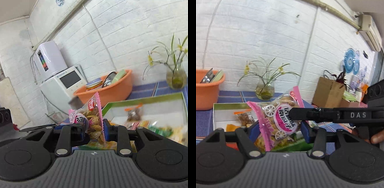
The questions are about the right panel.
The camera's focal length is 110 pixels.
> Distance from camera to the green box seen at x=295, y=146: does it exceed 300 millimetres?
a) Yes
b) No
b)
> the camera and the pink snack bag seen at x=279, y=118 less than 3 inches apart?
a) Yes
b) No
b)
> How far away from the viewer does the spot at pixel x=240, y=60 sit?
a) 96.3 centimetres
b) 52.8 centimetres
b)
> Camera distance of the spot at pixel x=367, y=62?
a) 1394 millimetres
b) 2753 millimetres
a)
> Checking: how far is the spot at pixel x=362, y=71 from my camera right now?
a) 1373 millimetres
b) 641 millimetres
a)
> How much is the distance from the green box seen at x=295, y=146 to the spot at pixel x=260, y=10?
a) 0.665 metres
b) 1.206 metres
a)
